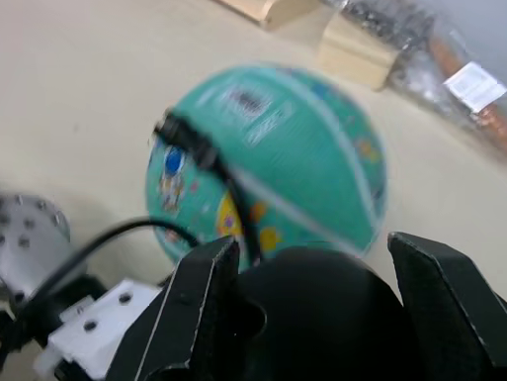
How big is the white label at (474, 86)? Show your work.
Real span: about 6.1 cm
Edges: (457, 72), (492, 101)
Span in pixels = sqrt((492 - 457)^2 + (101 - 72)^2) = 45 px
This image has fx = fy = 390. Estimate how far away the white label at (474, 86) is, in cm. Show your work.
Distance = focal length * real span / span in pixels = 390 * 6.1 / 45 = 52.9 cm
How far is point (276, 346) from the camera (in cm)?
7.3
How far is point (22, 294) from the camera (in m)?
0.221
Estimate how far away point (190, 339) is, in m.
0.060
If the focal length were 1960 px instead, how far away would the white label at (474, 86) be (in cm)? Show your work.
Distance = focal length * real span / span in pixels = 1960 * 6.1 / 45 = 265.7 cm
